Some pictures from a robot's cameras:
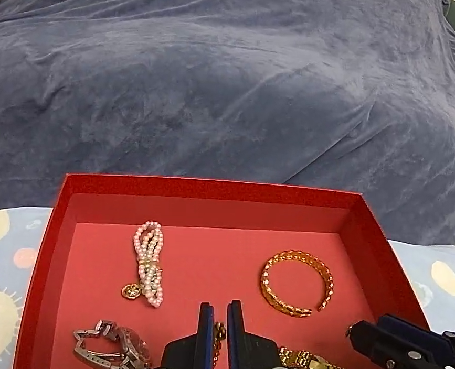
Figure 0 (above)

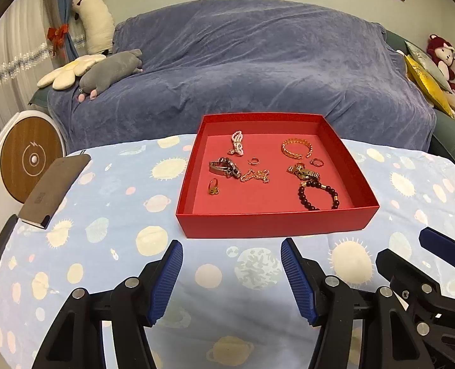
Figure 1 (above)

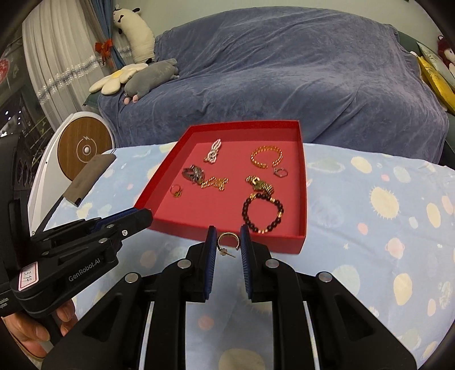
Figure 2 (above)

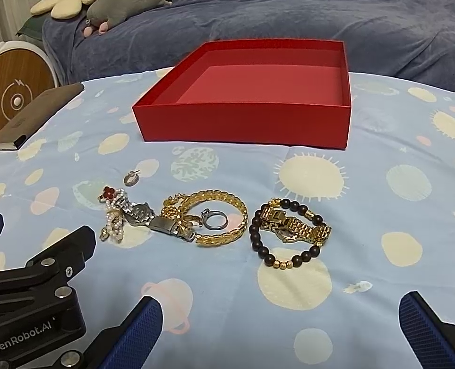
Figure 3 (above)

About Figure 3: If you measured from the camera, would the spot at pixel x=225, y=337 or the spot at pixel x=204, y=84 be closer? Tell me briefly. The closer one is the spot at pixel x=225, y=337.
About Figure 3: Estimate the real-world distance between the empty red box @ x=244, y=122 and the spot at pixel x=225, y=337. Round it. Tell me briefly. My estimate is 20 centimeters.
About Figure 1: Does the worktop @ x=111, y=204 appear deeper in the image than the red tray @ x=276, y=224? yes
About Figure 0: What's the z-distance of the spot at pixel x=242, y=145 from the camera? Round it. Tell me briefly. 67 centimeters from the camera.
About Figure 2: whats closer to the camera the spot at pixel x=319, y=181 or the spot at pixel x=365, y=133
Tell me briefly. The spot at pixel x=319, y=181 is nearer the lens.
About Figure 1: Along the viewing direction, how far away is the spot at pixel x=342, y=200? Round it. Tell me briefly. Roughly 25 centimeters from the viewpoint.
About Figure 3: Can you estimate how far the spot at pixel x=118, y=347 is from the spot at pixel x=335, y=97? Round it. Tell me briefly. 38 centimeters or so.
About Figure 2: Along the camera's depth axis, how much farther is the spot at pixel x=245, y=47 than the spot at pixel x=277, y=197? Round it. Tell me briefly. Roughly 58 centimeters farther from the camera.
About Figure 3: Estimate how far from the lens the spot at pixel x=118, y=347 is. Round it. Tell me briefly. It's 7 centimeters away.
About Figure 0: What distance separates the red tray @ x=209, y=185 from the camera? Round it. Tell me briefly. Approximately 24 centimeters.
